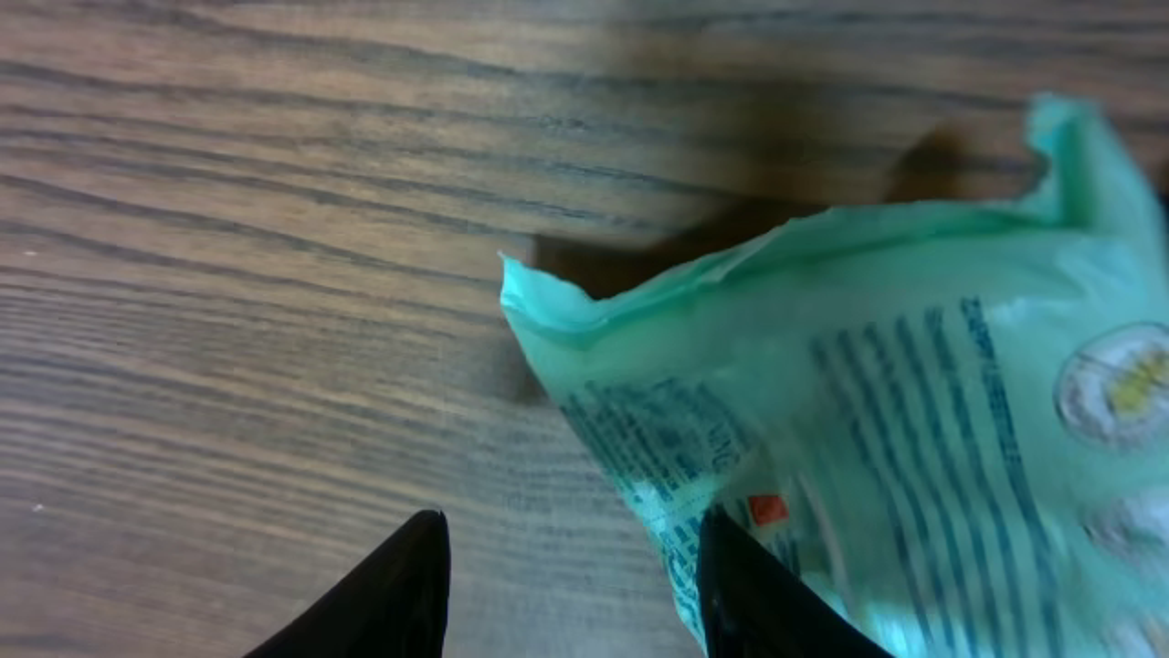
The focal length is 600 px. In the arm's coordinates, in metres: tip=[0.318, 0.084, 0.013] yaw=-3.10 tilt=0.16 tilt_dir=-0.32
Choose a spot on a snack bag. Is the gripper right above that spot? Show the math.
Snack bag: pixel (879, 381)
Where the gripper would land: (596, 462)
Error right in the image ≈ 0.045 m
Error up in the image ≈ 0.025 m
Image right, in the arm's axes = (cos(yaw), sin(yaw)) = (cos(-3.10), sin(-3.10)) = (-0.999, -0.042)
Image up, in the arm's axes = (-sin(yaw), cos(yaw)) = (0.042, -0.999)
Move = error right · image right + error up · image up = 0.045 · (-0.999, -0.042) + 0.025 · (0.042, -0.999) = (-0.044, -0.027) m
Target = tip + move = (0.318, 0.084) + (-0.044, -0.027) = (0.274, 0.057) m
Distance to move = √((-0.044)² + (-0.027)²) = 0.052 m
Lined up (within 0.02 m)? 0.052 ≥ 0.02, so no
